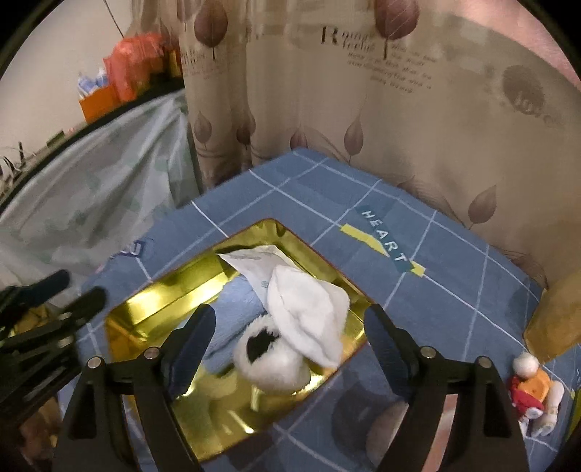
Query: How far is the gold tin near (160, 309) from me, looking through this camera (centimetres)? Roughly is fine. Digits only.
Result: 22
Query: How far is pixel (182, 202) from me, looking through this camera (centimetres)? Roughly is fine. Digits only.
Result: 71
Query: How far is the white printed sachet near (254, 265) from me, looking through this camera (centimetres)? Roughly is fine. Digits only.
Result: 22
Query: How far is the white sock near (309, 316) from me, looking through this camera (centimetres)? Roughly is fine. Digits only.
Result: 16
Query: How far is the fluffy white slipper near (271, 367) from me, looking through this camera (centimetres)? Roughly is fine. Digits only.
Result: 16
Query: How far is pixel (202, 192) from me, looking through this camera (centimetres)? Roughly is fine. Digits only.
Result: 76
